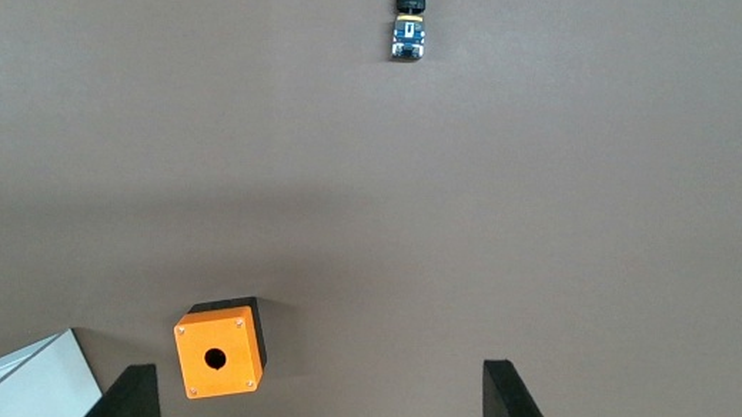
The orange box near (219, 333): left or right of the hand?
left
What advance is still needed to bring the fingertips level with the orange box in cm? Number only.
36.8
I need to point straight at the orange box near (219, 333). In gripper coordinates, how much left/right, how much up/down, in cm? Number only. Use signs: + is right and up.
-12.2, -14.4
